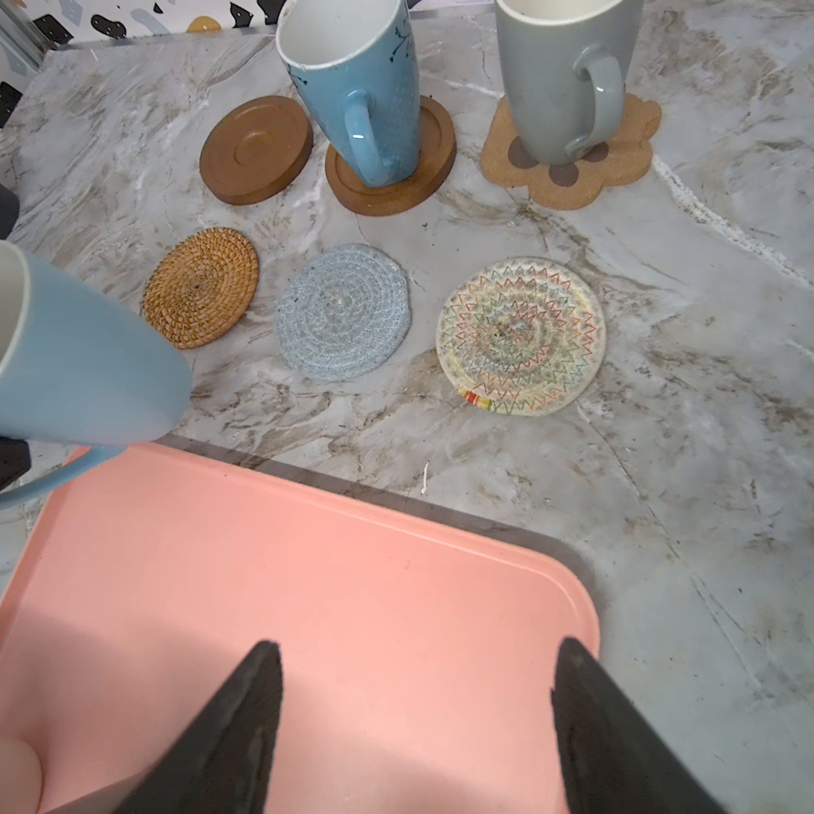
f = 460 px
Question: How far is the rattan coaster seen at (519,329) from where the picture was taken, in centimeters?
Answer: 29.5 cm

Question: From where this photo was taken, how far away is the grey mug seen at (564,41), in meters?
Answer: 0.238 m

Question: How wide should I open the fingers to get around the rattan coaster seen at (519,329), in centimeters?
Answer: 10.3 cm

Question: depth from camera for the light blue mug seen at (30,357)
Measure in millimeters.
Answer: 198 mm

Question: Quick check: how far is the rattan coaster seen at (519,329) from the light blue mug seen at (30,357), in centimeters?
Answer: 25.3 cm

